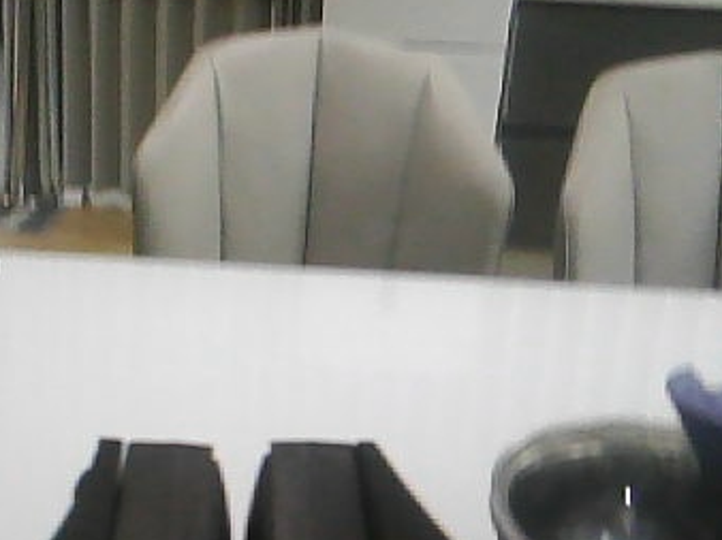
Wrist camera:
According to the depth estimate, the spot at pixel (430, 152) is 137 cm from the camera.
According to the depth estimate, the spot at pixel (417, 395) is 71 cm from the camera.
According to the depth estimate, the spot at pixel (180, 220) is 132 cm from the camera.
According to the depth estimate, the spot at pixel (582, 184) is 133 cm from the camera.
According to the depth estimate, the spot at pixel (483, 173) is 134 cm from the camera.
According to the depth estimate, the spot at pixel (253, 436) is 62 cm from the camera.
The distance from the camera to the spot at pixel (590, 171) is 134 cm.
